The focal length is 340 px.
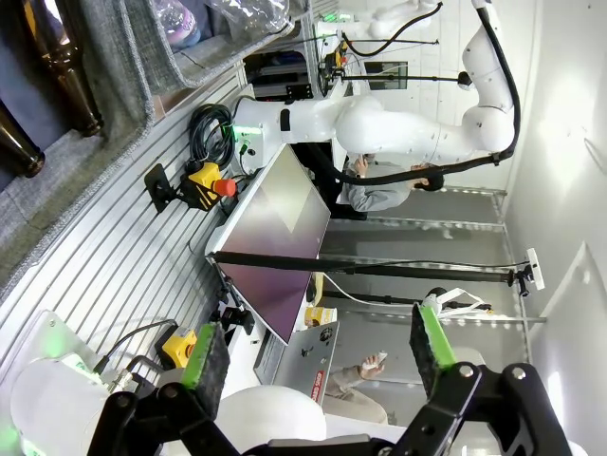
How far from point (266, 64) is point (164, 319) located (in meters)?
2.11

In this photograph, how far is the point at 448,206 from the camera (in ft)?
12.15

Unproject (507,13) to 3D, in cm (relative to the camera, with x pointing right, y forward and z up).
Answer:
(185.1, 226.5, 199.2)

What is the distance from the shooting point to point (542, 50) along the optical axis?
2282 millimetres

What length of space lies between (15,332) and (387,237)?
348.2 cm

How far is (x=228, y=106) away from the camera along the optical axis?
0.85 metres

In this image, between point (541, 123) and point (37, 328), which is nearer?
point (37, 328)

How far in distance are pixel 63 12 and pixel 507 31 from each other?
345.6 centimetres

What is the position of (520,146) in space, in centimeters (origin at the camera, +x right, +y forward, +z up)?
(229.1, 306.6, 91.7)

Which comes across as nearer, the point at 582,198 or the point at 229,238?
the point at 229,238

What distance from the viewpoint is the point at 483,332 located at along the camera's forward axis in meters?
2.65

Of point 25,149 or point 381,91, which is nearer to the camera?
point 25,149

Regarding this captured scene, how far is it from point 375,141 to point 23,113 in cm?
69.1

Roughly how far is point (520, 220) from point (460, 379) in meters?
3.81

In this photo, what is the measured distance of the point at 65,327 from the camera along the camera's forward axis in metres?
0.41

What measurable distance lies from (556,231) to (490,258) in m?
0.89

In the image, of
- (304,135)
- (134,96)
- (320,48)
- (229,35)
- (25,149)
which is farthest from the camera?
(320,48)

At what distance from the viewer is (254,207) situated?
0.93 meters

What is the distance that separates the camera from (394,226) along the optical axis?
3.64m

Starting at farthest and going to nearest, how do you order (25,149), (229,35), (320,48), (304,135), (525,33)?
(525,33), (320,48), (304,135), (229,35), (25,149)

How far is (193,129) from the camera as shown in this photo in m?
0.71

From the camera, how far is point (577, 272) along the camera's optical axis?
6.428 ft

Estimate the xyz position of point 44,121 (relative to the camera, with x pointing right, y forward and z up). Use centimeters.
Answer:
(-24.1, 24.2, 10.4)
